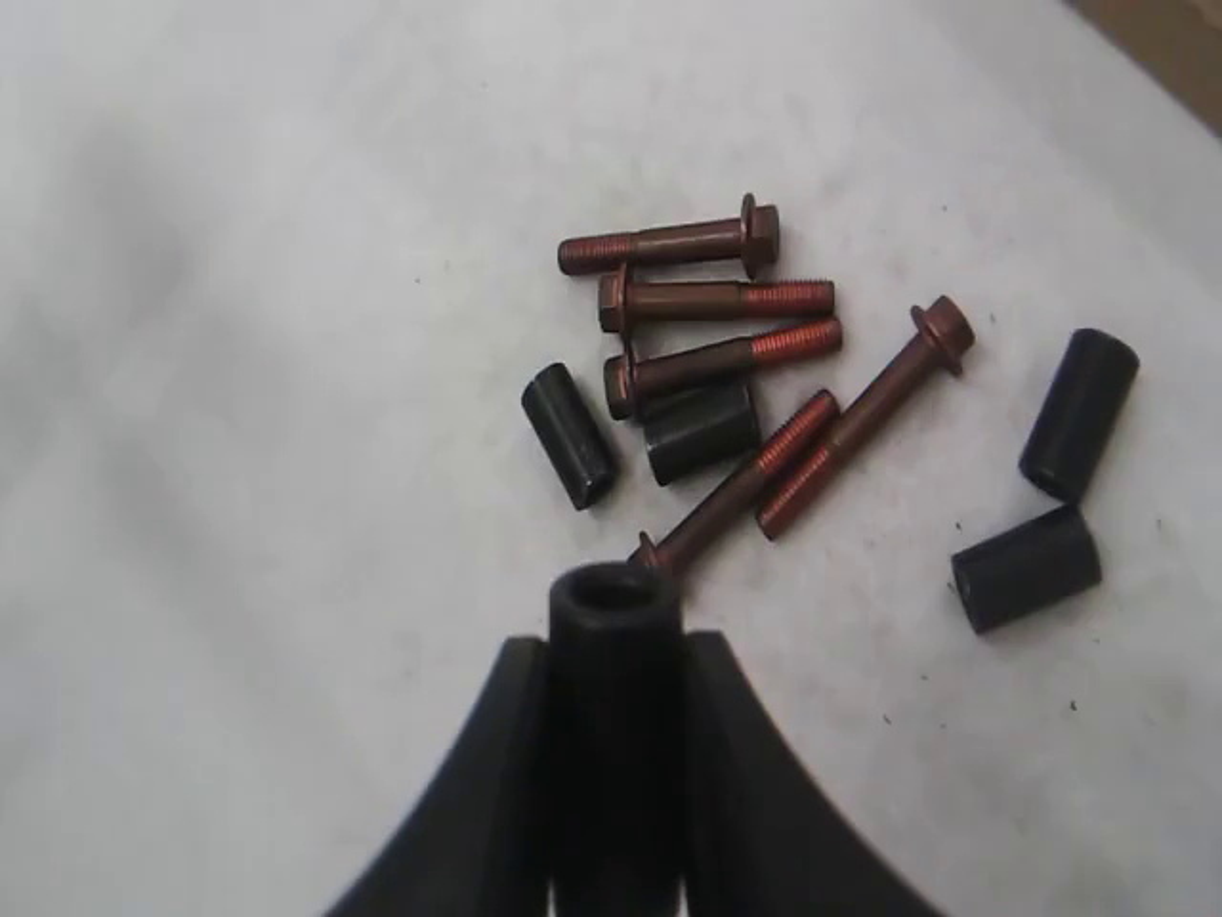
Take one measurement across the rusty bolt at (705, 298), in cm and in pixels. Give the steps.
Real size ≈ 6.8 cm
Opposite edges: (598, 298), (833, 298)
Size in the image = 833 - 598 = 235 px
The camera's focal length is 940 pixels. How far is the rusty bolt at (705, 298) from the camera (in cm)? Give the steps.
Distance = focal length * real size / size in the image = 940 * 6.8 / 235 = 27.2 cm
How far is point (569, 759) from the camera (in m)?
0.10
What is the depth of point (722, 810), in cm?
8.8
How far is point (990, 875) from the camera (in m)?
0.23
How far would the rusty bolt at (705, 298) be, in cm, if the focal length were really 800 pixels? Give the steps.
Distance = focal length * real size / size in the image = 800 * 6.8 / 235 = 23.1 cm
